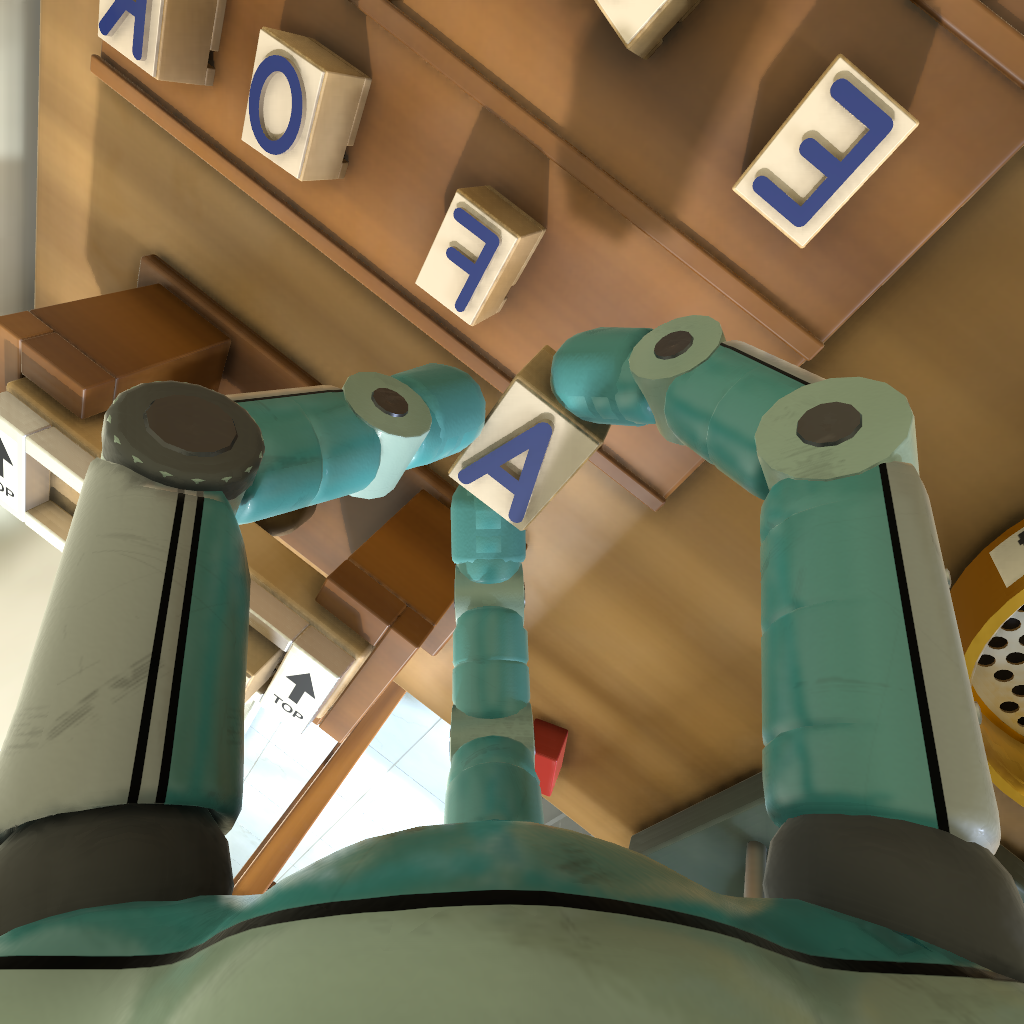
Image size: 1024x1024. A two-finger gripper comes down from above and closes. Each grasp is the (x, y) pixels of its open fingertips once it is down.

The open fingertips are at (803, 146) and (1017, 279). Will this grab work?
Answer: No

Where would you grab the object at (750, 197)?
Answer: [[746, 94], [887, 217]]

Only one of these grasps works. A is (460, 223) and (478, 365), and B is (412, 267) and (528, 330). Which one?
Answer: B

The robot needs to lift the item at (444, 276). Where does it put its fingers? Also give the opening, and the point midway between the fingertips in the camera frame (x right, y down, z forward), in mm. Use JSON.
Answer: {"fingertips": [[430, 207], [547, 297]], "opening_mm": 45, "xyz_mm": [-7, -80, 184]}

